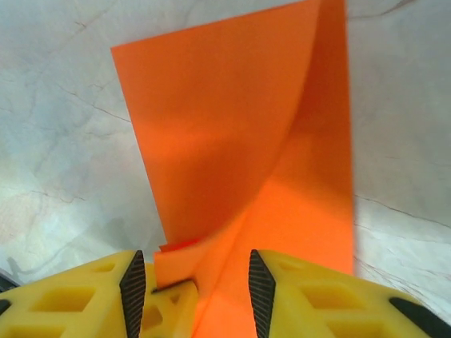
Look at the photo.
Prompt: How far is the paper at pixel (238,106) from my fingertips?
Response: Around 57 millimeters to the paper at pixel (238,106).

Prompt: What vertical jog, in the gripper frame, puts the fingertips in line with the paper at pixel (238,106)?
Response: Shift 35 millimeters up.

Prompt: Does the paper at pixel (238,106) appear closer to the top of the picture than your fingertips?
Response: Yes.

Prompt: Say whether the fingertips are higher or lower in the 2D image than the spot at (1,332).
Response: The fingertips are higher in the 2D image.

